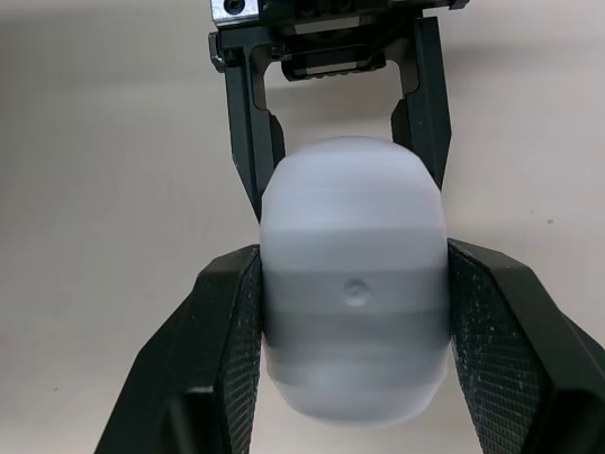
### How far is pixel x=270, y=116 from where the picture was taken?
Around 145mm

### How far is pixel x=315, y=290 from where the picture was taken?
Around 86mm

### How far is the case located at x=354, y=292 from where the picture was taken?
Around 85mm

